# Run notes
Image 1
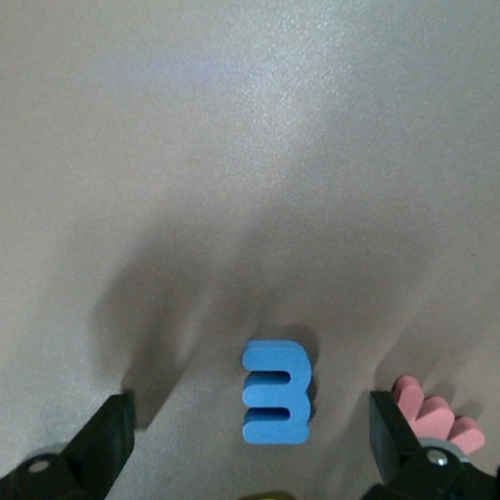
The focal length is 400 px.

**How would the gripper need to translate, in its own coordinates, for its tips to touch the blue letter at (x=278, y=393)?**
Right: 1.1 cm, up: 1.2 cm, back: 2.0 cm

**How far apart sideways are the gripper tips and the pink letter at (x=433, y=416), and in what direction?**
Right: 6.6 cm

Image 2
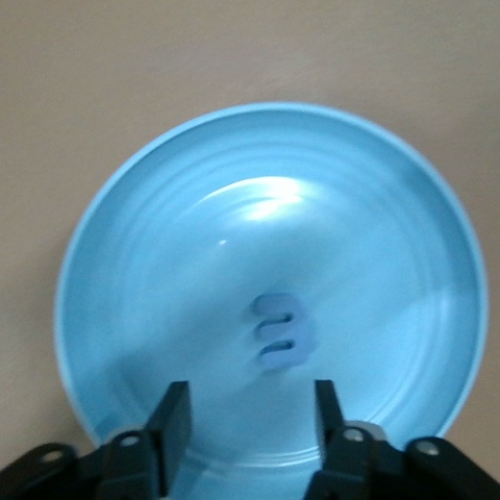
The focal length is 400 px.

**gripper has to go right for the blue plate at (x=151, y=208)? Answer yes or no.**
No

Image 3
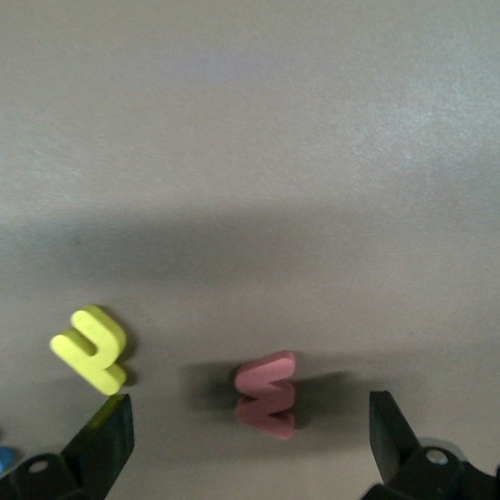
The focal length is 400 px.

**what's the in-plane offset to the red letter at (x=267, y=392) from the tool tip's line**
Right: 0.6 cm, up: 0.3 cm

